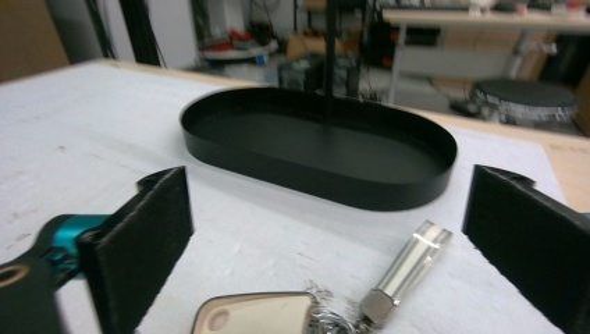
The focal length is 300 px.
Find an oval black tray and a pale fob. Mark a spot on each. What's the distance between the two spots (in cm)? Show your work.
Oval black tray: pixel (368, 157), depth ≈ 32.0 cm
Pale fob: pixel (273, 312), depth ≈ 15.9 cm
Offset in the image plane ≈ 12.4 cm
Depth offset = 32.0 - 15.9 = 16.1 cm
Distance = sqrt(offset in the image plane^2 + depth offset^2) = sqrt(12.4^2 + 16.1^2) = 20.3 cm
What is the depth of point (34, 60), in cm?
157.5
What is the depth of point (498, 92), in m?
1.010
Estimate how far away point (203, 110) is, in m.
0.381
